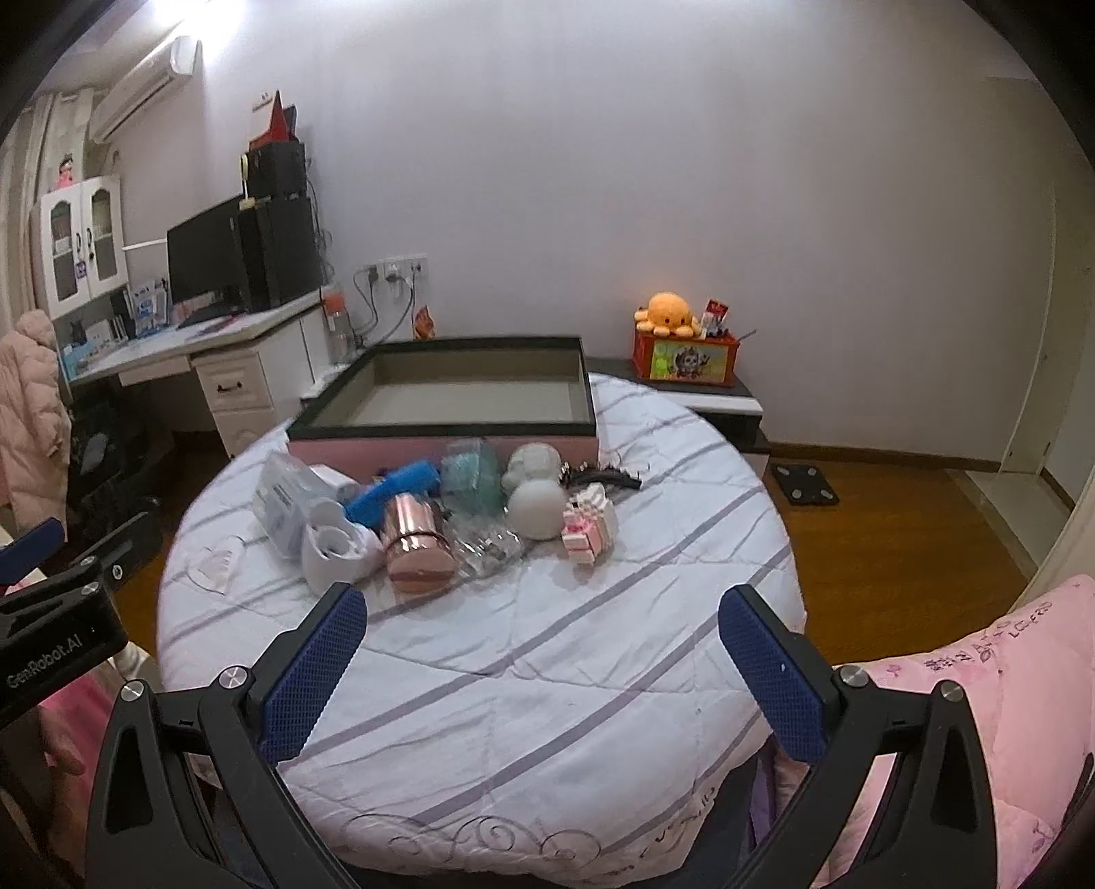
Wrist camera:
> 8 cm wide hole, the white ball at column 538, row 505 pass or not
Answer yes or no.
Yes
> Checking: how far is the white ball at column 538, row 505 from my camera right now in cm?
29.5
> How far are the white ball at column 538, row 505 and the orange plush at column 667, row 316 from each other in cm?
110.3
